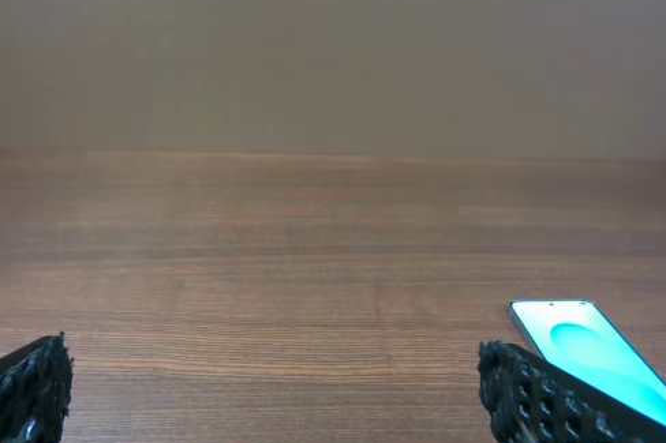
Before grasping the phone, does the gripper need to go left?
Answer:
no
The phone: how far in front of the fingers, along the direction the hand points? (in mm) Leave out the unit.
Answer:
186
